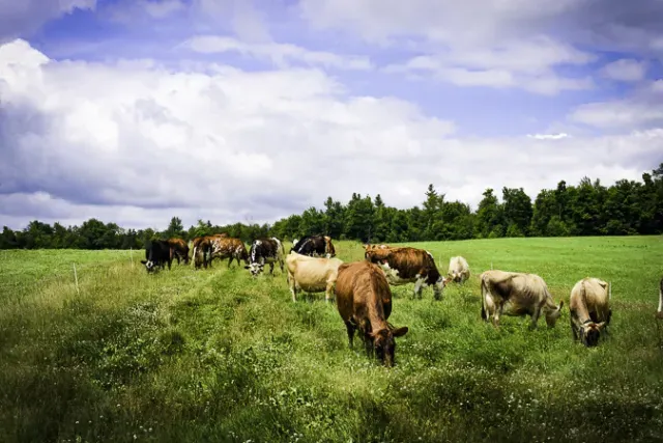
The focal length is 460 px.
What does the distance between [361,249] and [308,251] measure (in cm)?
2049

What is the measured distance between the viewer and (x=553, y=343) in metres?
11.6

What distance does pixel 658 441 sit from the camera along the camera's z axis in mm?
5688

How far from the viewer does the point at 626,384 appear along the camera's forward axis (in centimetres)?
771

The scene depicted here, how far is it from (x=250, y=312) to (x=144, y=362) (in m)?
4.58

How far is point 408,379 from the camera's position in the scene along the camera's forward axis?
299 inches

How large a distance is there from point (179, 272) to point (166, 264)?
8.06 meters

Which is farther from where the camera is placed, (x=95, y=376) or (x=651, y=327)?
(x=651, y=327)

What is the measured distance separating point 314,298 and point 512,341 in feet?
25.8

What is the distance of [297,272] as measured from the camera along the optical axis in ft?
55.6

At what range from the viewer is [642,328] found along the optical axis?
1165 centimetres

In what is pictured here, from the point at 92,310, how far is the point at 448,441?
11454 millimetres

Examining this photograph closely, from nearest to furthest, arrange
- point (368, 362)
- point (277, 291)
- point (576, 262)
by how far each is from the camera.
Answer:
1. point (368, 362)
2. point (277, 291)
3. point (576, 262)

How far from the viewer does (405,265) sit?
1859 centimetres

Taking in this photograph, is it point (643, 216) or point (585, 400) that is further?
point (643, 216)

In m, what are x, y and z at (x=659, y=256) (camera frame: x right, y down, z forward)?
(31.97, 3.43, 45.00)

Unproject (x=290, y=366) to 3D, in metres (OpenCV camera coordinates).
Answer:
(-0.74, 2.62, 8.34)

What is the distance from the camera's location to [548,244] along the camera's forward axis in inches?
2482

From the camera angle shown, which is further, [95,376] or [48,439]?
[95,376]

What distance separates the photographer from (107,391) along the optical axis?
7.73 m

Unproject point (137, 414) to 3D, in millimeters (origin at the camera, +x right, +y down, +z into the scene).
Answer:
(-2842, 2820, 6754)

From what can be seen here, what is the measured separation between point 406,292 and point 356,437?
46.9 feet

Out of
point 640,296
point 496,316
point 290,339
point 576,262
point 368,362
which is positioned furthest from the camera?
point 576,262
